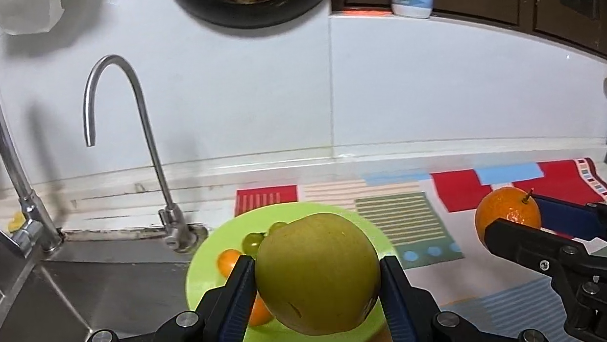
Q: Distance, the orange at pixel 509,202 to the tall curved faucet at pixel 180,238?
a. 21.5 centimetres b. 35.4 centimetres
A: b. 35.4 centimetres
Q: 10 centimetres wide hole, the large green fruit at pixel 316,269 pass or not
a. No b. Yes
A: b. Yes
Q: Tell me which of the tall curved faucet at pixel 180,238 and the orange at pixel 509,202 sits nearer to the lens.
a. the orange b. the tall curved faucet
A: a. the orange
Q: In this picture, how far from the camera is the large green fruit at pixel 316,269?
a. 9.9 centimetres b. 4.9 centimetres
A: a. 9.9 centimetres
